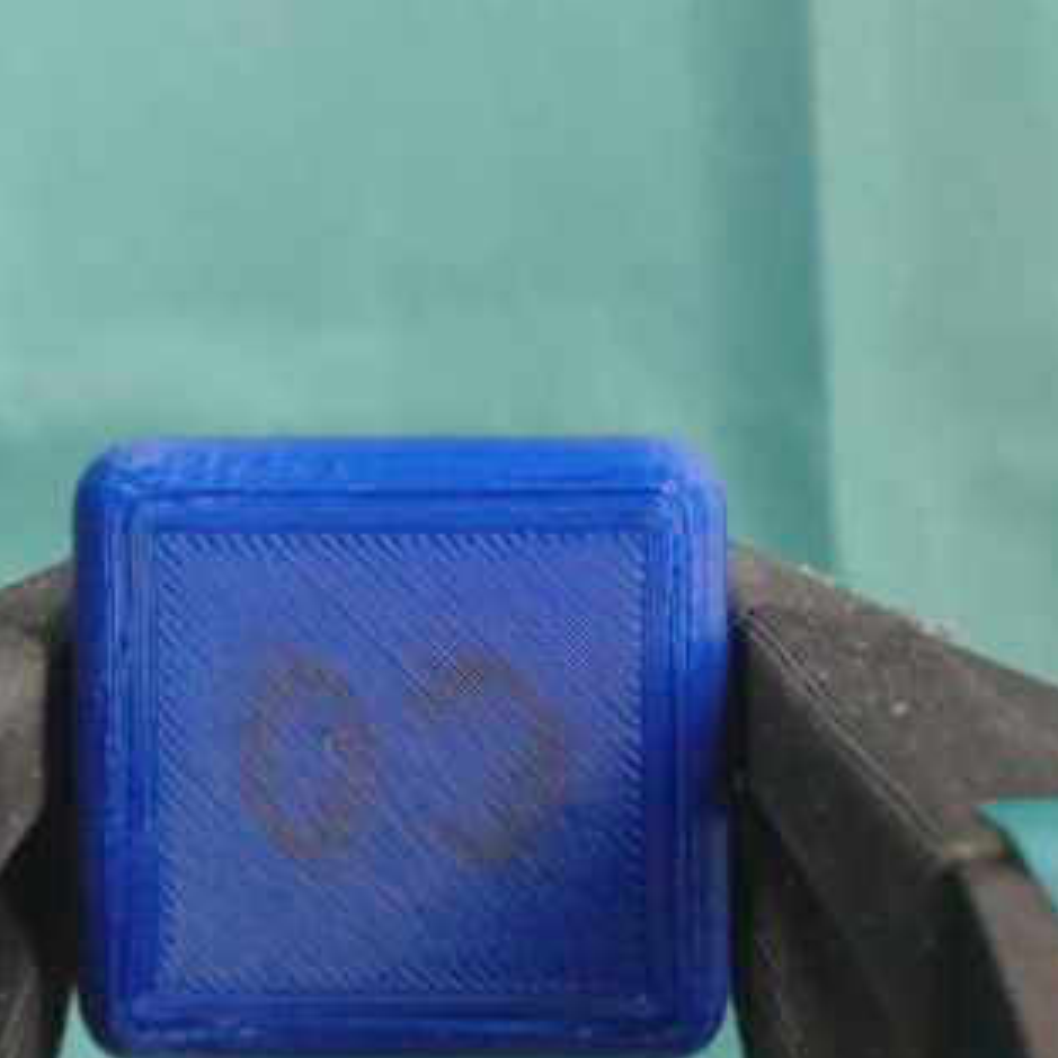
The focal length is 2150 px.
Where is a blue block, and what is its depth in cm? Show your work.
Location: (407, 677)
Edges: (79, 748), (714, 748)
Apparent span = 714 − 79 = 635 px
Physical span ≈ 4.1 cm
Depth = focal length × physical span ÷ apparent span = 2150 × 4.1 ÷ 635 = 13.9 cm
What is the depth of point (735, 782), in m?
0.148
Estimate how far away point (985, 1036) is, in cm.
10.1
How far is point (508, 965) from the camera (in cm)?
13.6
